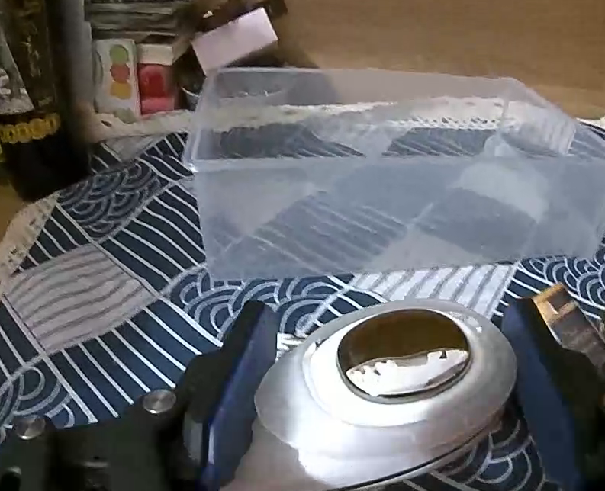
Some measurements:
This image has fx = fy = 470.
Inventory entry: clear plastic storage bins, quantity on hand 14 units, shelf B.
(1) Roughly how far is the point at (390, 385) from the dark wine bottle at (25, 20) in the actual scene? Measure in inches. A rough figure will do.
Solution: 12 in
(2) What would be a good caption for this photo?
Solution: A gripper and a shiny metallic object in front of a clear bin on a patterned cloth.
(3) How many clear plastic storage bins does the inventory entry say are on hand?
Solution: The entry lists 14 units on hand.
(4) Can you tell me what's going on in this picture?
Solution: A shiny silver rounded object sits between two dark gripper fingers, in front of a clear plastic bin on a blue and white patterned cloth.
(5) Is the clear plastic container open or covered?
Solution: Open, with no lid
